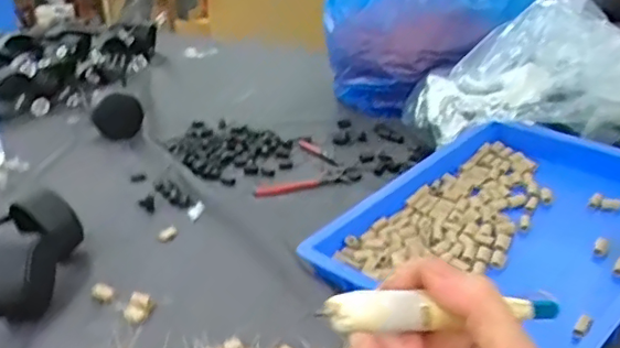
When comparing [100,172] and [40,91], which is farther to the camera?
[40,91]

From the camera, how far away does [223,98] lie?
1224 millimetres

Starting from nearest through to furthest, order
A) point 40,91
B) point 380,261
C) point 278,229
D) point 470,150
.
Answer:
point 380,261, point 278,229, point 470,150, point 40,91

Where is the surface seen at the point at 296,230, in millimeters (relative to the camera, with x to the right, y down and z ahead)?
(-15, 62, 720)

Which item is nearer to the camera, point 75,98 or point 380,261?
point 380,261

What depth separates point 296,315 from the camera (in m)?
0.600

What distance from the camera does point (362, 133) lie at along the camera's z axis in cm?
99.3

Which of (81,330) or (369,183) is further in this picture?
(369,183)

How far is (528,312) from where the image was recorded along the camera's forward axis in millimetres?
309

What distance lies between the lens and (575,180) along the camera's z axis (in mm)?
737

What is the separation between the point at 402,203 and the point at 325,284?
0.490ft

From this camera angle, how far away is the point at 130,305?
612 millimetres

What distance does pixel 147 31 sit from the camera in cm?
125.9

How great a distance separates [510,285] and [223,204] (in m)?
0.333

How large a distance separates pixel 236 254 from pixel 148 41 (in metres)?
0.709

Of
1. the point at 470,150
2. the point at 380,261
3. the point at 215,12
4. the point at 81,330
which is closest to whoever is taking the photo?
the point at 81,330

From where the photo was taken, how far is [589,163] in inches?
29.24

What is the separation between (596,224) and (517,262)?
0.347ft

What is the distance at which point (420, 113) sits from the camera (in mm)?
950

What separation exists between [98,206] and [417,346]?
0.611 metres

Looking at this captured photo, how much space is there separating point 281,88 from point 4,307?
26.48 inches

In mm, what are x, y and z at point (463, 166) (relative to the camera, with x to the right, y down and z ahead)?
(182, -8, 783)

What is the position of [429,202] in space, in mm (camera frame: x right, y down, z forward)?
(131, 31, 727)
